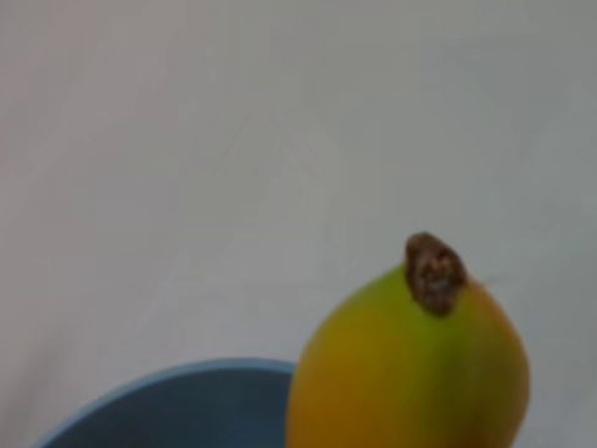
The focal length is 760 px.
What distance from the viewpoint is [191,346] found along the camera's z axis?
10.94 inches

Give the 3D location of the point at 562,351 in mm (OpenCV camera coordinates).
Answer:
(84, 41, 237)

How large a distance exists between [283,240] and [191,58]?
0.118 metres

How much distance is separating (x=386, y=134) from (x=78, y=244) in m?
0.134

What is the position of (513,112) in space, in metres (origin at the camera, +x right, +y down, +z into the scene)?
(0.083, -0.043, 0.292)

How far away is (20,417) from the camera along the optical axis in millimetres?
283

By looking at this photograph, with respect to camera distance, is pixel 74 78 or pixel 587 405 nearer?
pixel 587 405

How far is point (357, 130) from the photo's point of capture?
1.017ft

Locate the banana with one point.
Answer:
[409,414]

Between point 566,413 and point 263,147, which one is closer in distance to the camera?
point 566,413

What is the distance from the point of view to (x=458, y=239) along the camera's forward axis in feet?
0.883

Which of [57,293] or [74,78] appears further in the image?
[74,78]

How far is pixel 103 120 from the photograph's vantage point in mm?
356

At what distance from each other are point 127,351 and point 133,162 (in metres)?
0.090

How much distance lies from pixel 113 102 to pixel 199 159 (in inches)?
2.43

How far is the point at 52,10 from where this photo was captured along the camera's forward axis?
413mm

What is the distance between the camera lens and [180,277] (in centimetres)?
29.5

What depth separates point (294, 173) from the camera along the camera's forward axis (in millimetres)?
308
